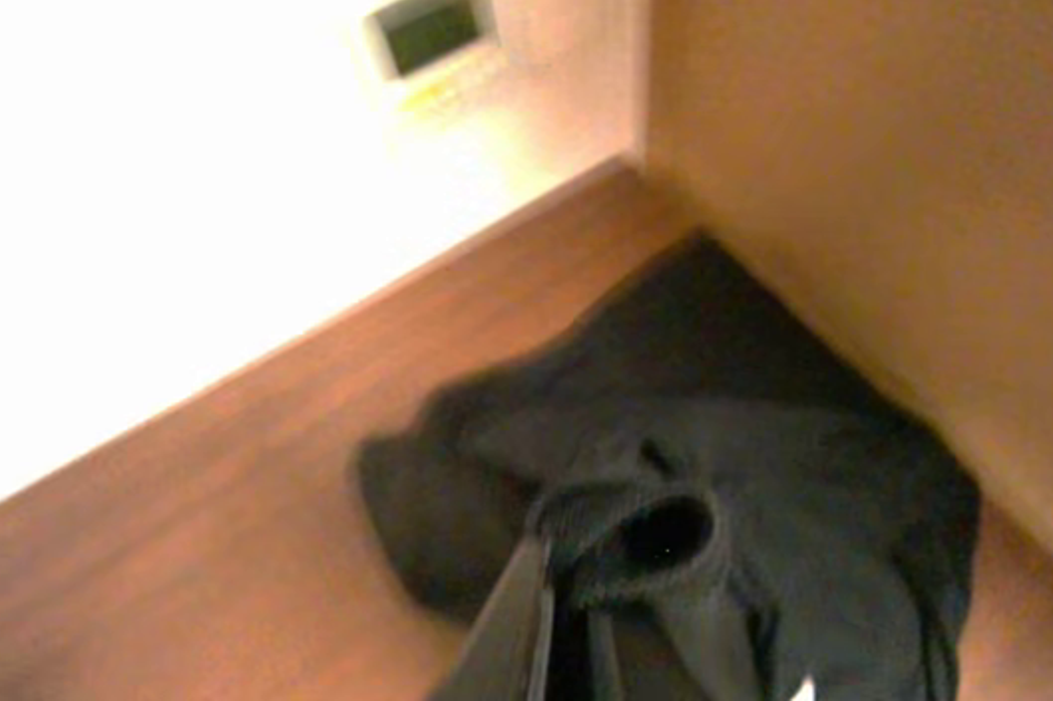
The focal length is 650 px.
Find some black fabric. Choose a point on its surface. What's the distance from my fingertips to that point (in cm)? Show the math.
Where the fingertips would meet: pixel (566, 577), depth ≈ 9.5 cm
Black fabric: pixel (685, 419), depth ≈ 51.7 cm
Forward = object depth − fingertip depth = 51.7 − 9.5 = 42.2 cm
Right of the fingertips ≈ 9.5 cm
Down from the fingertips ≈ 2.8 cm
Total distance = √(forward² + right² + down²) = √(42.2² + 9.5² + 2.8²) = 43.3 cm
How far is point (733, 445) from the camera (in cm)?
50.1
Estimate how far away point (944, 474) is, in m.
0.474
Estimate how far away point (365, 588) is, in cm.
47.0
